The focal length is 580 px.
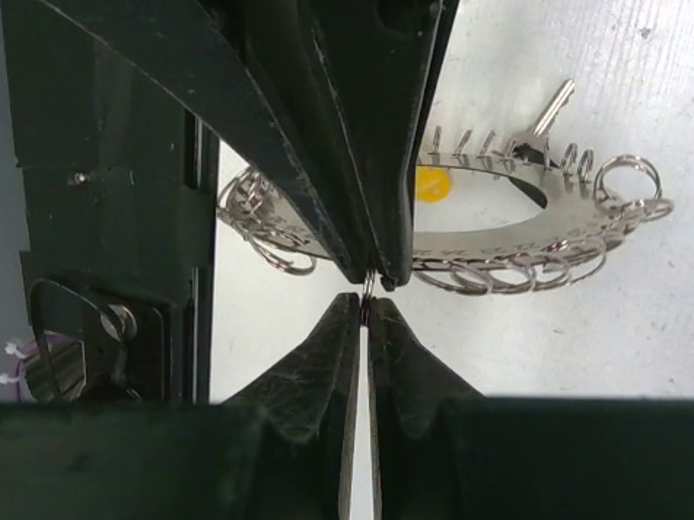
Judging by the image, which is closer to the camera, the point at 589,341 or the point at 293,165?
the point at 293,165

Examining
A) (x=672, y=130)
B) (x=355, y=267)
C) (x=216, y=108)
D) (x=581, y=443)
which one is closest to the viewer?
(x=581, y=443)

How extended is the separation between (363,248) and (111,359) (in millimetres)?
366

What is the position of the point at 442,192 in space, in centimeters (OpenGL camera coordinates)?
(5.4, 3.8, -32.1)

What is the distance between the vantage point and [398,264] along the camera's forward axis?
128 millimetres

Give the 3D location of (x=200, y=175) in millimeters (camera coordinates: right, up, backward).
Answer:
(-94, 55, -372)

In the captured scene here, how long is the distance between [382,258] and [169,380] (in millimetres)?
349

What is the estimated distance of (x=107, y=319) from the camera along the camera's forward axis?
1.393 feet

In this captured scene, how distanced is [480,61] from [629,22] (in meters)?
0.072

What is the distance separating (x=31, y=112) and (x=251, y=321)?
20.4 cm

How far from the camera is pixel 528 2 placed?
0.273m

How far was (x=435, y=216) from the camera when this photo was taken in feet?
1.078

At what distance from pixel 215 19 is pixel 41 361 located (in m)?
0.474

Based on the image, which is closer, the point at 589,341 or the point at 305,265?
the point at 589,341

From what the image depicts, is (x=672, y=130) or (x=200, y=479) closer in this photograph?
(x=200, y=479)

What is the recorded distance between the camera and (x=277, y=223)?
15.9 cm

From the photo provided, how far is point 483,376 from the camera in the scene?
356mm

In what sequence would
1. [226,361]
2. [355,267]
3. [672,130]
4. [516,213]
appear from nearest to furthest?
[355,267], [672,130], [516,213], [226,361]

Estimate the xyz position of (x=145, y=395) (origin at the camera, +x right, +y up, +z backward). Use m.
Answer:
(-0.149, -0.100, -0.435)

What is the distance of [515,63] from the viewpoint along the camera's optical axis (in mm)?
285

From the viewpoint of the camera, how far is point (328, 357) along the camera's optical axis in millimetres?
100

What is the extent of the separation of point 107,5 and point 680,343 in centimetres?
33.1

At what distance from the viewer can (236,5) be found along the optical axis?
0.075 m
